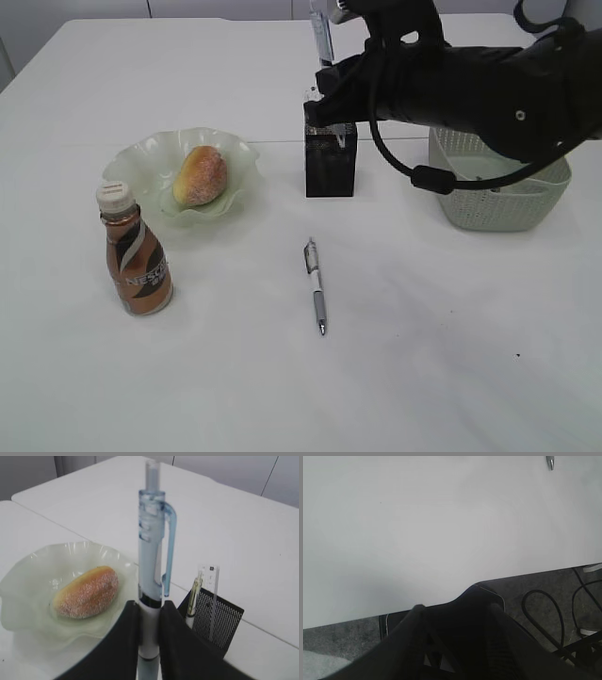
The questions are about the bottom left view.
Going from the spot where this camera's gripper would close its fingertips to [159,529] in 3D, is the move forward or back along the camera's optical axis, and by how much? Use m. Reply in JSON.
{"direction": "back", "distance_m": 0.020}

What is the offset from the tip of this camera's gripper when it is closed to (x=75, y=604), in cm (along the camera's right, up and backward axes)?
(-11.5, -4.4, -23.5)

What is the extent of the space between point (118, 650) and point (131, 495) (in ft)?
2.388

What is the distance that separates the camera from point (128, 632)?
86 millimetres

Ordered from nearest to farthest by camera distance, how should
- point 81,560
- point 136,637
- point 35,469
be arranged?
point 136,637 < point 81,560 < point 35,469

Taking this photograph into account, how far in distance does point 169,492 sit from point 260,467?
0.381 m

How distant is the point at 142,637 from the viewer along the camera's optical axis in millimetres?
113

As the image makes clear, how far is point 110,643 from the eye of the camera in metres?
0.079

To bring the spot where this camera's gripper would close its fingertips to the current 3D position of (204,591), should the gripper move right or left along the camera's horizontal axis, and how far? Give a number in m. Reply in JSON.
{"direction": "right", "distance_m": 0.076}

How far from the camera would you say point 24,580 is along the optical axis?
0.403m

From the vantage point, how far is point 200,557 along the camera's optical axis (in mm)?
542

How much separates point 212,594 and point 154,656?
211mm

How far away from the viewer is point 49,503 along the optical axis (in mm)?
674

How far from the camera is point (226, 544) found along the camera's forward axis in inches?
23.20

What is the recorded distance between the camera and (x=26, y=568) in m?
0.411

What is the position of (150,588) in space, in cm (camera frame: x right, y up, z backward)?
(0.0, -1.4, -10.8)

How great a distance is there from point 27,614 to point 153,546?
345mm

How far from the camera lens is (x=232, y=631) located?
29.2cm

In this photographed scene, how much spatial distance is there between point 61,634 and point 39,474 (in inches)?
46.44

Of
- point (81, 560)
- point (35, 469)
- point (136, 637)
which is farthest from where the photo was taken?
point (35, 469)

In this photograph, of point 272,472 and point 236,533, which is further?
point 272,472

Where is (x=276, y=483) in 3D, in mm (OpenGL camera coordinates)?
(479, 288, -879)

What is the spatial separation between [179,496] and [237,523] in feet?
0.729

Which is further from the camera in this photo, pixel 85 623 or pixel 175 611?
pixel 85 623

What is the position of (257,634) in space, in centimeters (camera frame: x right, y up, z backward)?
(18.3, -13.0, -39.5)

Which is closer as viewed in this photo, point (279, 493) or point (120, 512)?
point (120, 512)

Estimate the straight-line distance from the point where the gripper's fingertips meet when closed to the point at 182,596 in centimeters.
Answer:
33.6
